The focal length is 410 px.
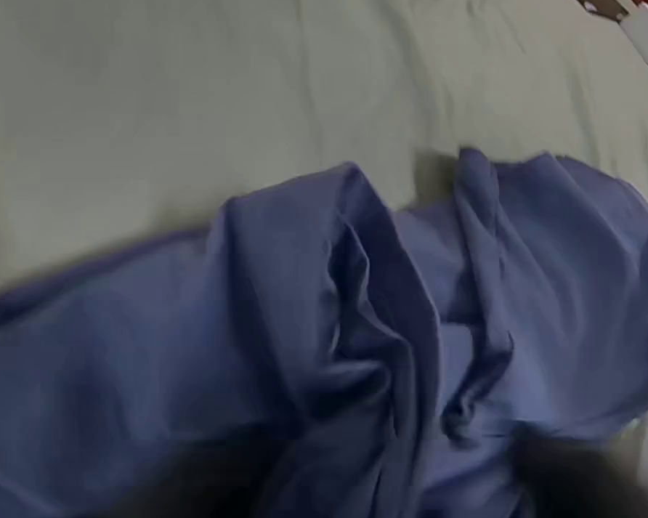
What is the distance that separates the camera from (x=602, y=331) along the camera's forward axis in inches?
6.74

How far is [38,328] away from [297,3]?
0.235 meters

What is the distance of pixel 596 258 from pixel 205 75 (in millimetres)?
218

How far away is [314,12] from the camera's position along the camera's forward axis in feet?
0.784

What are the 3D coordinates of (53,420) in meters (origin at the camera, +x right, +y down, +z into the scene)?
(-0.093, 0.053, 0.115)

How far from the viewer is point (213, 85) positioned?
0.639 ft

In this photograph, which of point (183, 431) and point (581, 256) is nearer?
point (183, 431)

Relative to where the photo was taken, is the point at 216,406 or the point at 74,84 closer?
the point at 216,406

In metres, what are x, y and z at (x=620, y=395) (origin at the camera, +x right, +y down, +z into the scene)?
(0.152, 0.073, 0.169)

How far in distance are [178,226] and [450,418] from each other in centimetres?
12.8

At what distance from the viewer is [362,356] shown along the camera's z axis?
0.413 ft

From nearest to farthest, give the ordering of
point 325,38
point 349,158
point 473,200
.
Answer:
point 473,200 → point 349,158 → point 325,38

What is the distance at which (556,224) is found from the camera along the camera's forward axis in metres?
0.173

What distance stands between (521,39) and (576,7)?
0.804ft

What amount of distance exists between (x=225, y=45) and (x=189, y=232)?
0.376ft

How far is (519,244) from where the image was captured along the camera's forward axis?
172mm

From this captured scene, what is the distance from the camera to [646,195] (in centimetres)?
29.8

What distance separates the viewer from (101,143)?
0.167m

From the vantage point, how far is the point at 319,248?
13.0cm

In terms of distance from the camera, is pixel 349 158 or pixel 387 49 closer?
pixel 349 158

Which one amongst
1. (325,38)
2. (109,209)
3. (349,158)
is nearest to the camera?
(109,209)

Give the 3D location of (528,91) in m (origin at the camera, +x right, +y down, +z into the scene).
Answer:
(0.160, -0.136, 0.286)

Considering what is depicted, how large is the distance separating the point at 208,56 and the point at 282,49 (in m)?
0.043
